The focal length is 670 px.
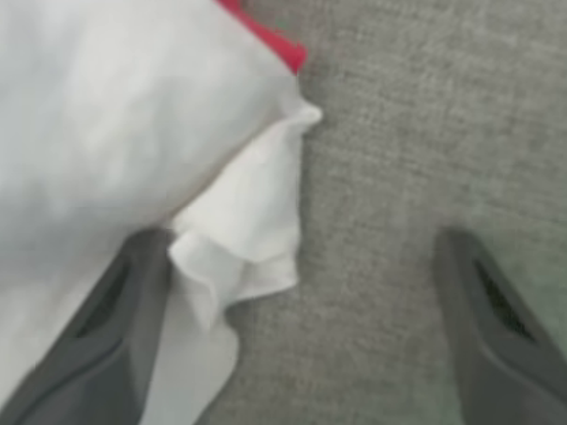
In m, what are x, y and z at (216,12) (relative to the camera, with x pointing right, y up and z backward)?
(-0.008, 0.025, -0.082)

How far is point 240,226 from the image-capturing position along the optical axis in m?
0.091

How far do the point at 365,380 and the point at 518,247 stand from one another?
0.030 m

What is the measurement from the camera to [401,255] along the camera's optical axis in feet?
0.323

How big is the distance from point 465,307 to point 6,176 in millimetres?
59

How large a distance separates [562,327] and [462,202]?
0.076 feet

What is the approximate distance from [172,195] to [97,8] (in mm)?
26

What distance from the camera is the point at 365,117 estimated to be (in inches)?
3.87

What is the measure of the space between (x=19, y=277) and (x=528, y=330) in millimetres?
66

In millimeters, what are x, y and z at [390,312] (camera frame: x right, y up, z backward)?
(16, -15, -99)

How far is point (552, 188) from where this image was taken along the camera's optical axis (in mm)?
95

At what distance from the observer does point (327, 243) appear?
10.0 cm

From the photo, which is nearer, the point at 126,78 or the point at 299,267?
the point at 126,78

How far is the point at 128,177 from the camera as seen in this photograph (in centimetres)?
8.5

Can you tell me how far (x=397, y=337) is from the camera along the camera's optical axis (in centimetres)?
9.9

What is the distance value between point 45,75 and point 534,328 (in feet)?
0.221

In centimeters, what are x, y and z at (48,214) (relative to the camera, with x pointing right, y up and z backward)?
(-2.9, 0.0, -8.3)

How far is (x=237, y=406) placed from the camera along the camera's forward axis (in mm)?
103

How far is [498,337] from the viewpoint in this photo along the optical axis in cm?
8.2
